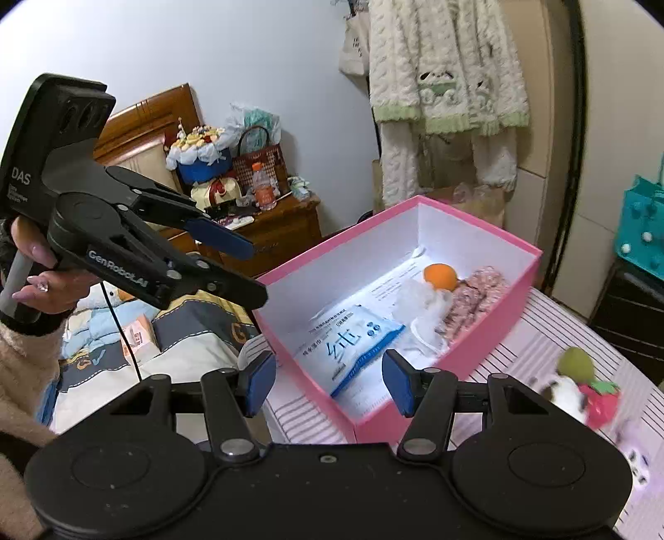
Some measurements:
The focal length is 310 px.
From where the picture was taken, the point at (470, 142) is about 1076 mm away.
The point at (363, 50) and the point at (408, 37) differ in depth, and the closer of them is the point at (408, 37).
Of the point at (363, 347) and the point at (491, 140), the one farther from the camera is the point at (491, 140).
Between the point at (518, 314) and the point at (130, 90), the one closer to the camera is the point at (518, 314).
